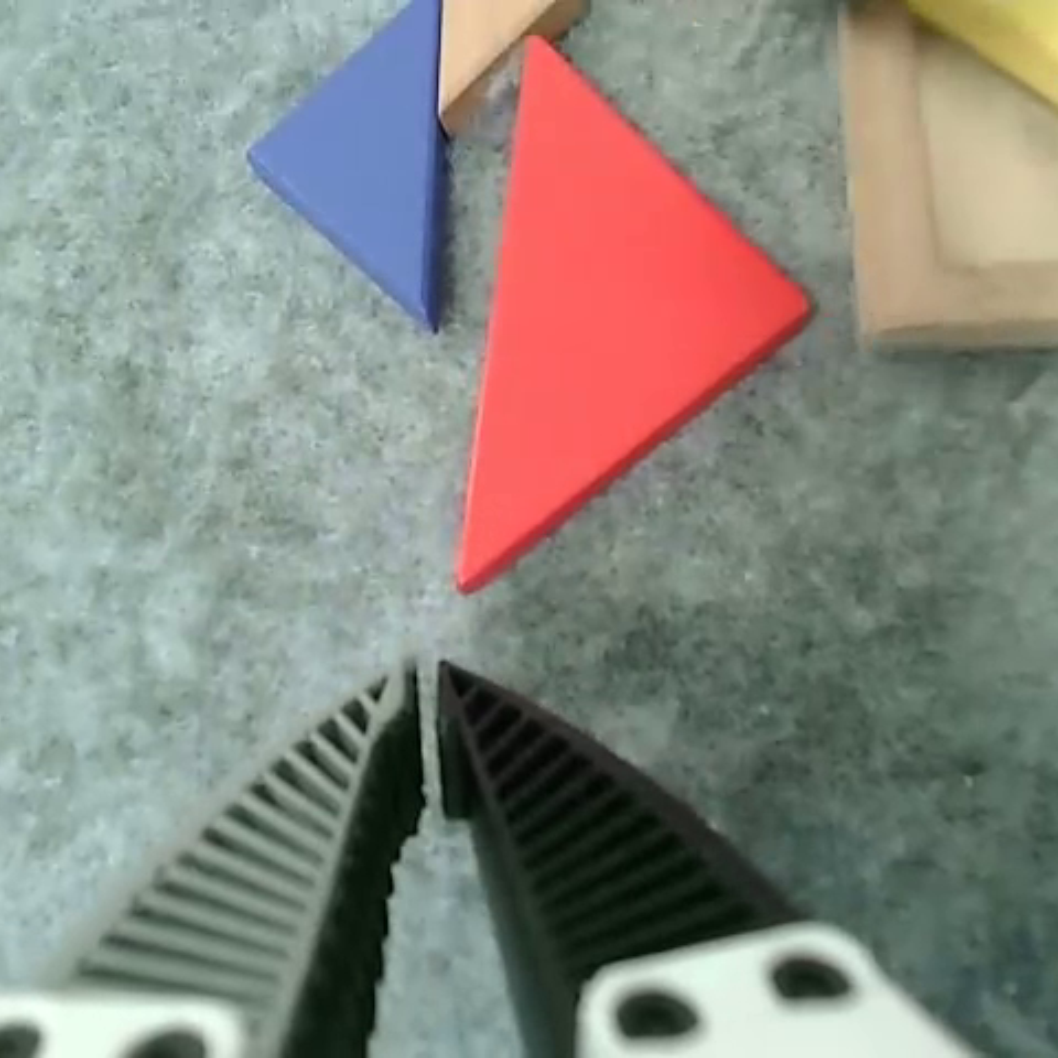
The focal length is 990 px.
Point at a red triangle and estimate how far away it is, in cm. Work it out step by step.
Pixel: (635, 307)
Edge pixels: (492, 313), (774, 350)
Span in the image = √((774 - 492)² + (350 - 313)²) = 284 px
Actual span ≈ 4.4 cm
Distance = focal length × actual span / span in the image = 990 × 4.4 / 284 = 15.3 cm
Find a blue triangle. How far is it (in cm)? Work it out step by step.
Pixel: (355, 159)
Edge pixels: (252, 165), (444, 165)
Span in the image = 444 - 252 = 192 px
Actual span ≈ 3.4 cm
Distance = focal length × actual span / span in the image = 990 × 3.4 / 192 = 17.5 cm
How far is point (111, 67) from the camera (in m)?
0.193
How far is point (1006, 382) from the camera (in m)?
0.151
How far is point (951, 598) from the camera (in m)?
0.144
